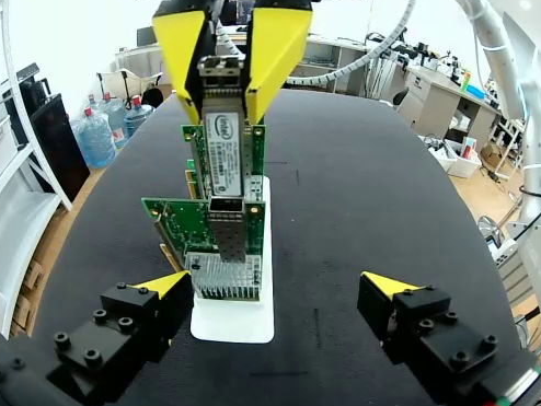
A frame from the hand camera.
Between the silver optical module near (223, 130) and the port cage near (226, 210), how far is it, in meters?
0.036
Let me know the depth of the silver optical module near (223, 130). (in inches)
3.3
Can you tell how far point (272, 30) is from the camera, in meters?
0.075
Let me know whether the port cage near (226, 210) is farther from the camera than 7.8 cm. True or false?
true
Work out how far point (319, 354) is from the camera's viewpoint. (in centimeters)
18.2
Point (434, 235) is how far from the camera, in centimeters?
28.4
